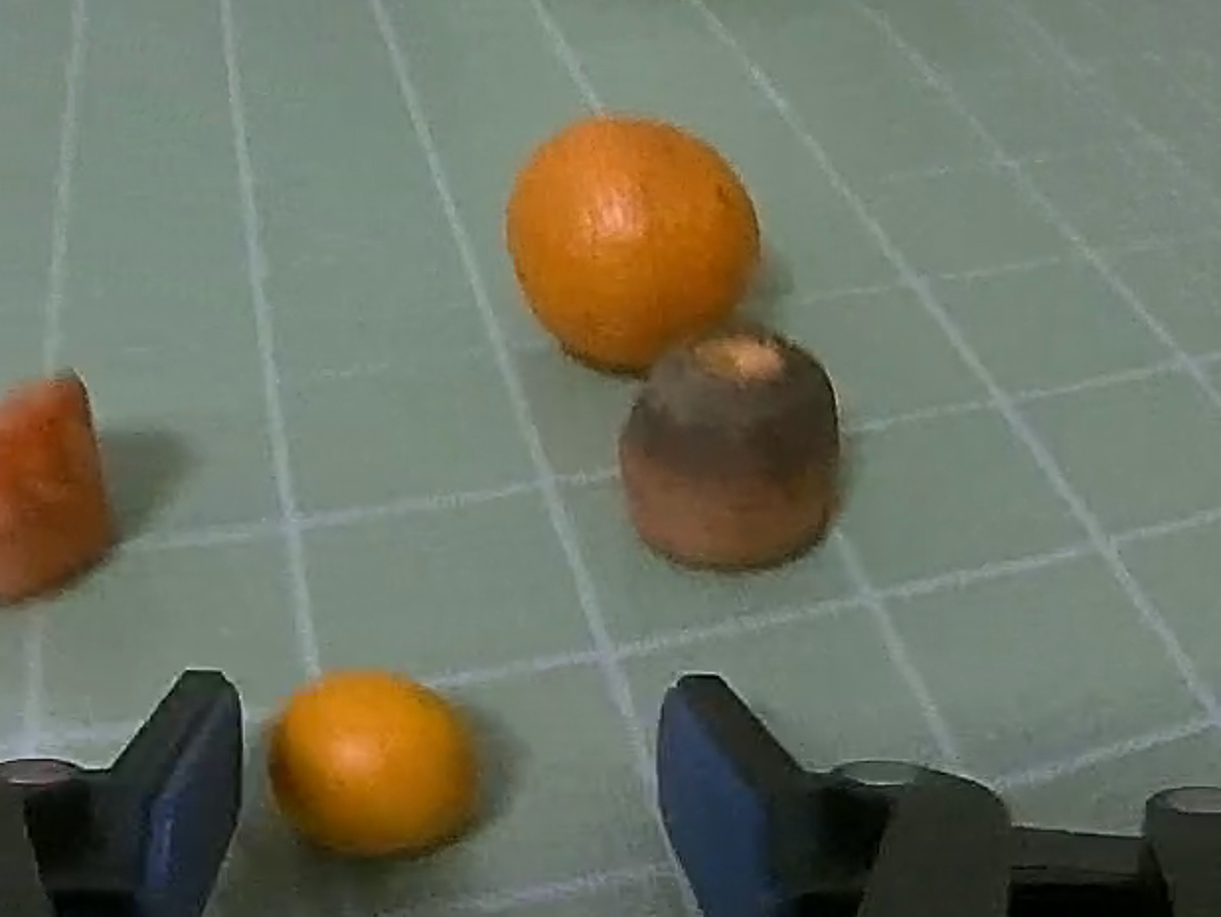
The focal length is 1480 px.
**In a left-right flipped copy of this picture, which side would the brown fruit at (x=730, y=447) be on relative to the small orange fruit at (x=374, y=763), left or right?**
left

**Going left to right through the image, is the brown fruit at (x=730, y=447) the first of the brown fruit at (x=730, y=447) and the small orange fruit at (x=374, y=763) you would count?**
no

